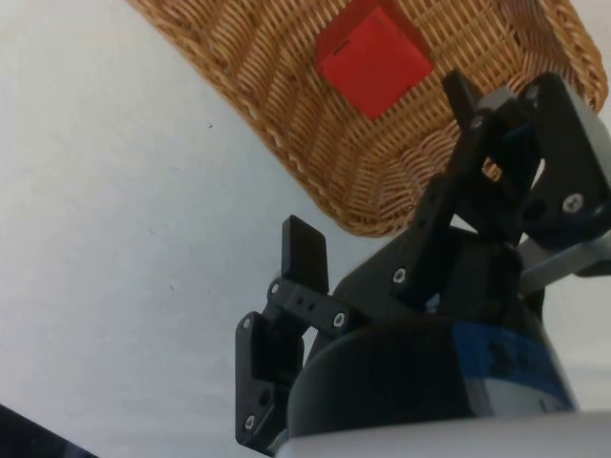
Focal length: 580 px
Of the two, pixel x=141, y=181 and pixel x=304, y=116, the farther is pixel x=141, y=181.
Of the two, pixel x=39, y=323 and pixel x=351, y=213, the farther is pixel x=39, y=323.
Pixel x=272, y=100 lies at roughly 0.38 m from the camera.
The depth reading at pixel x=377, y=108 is 0.35 m.
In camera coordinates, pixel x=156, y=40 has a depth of 0.40 m.
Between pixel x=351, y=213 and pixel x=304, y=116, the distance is 0.08 m.
